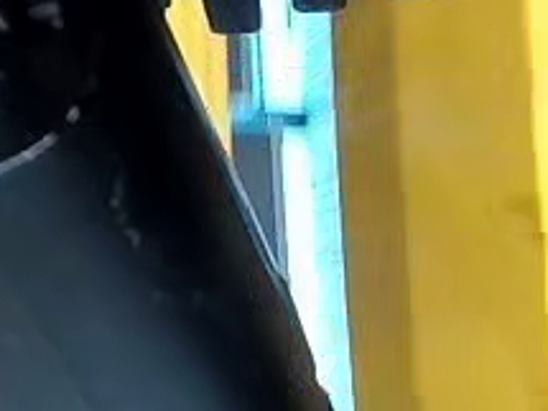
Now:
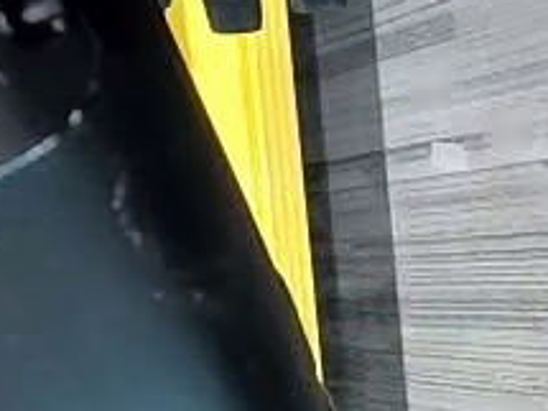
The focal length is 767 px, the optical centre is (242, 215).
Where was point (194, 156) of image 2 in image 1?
on the gripper
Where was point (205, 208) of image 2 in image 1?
on the gripper
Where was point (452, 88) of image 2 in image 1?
out of view
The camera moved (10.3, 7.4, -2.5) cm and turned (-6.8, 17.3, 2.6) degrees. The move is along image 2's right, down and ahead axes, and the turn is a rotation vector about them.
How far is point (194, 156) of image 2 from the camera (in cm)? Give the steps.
Match in image 1: it moves with the camera, so can't triangulate
Estimated depth ≈ 7.0 cm
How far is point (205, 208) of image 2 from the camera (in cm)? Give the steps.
Match in image 1: it moves with the camera, so can't triangulate
Estimated depth ≈ 7.1 cm
